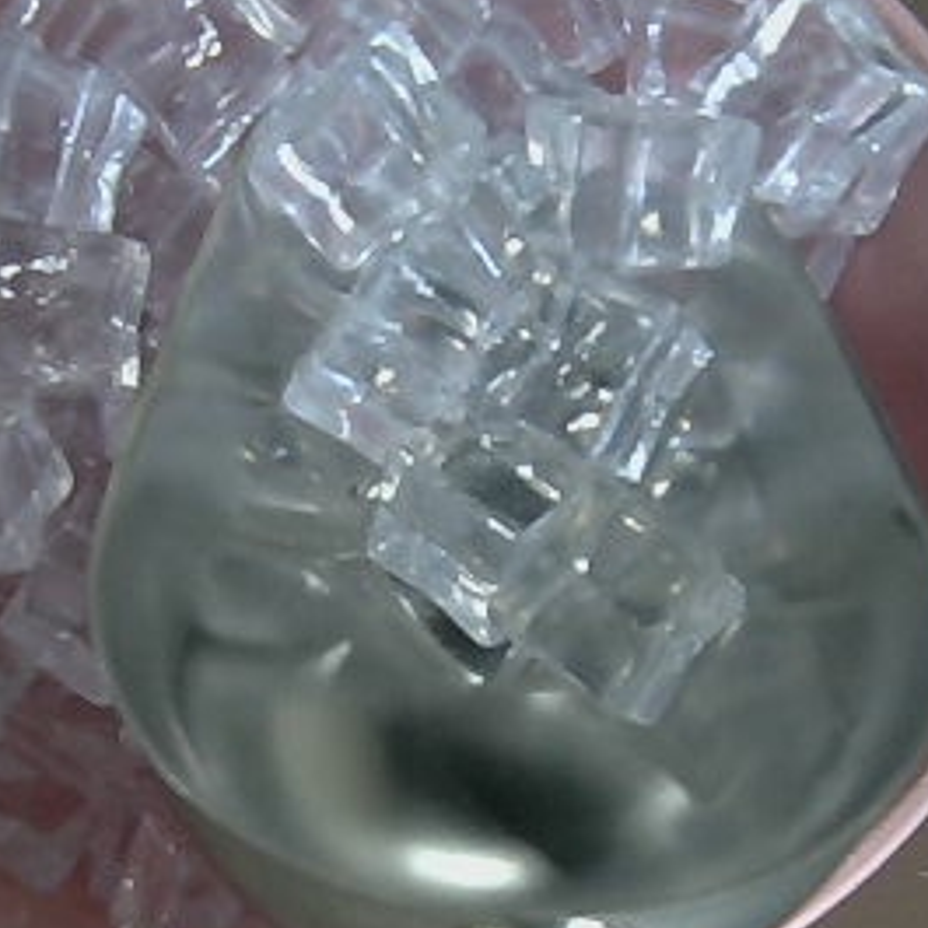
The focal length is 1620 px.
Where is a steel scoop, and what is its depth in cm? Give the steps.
Pixel: (527, 859)
Edge pixels: (120, 696), (779, 923)
Apparent size = sqrt((779 - 120)^2 + (923 - 696)^2) = 697 px
Physical size: about 5.9 cm
Depth = focal length * physical size / apparent size = 1620 * 5.9 / 697 = 13.7 cm
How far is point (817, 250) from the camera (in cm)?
25.1
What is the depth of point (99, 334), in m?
0.249
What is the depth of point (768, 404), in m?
0.152
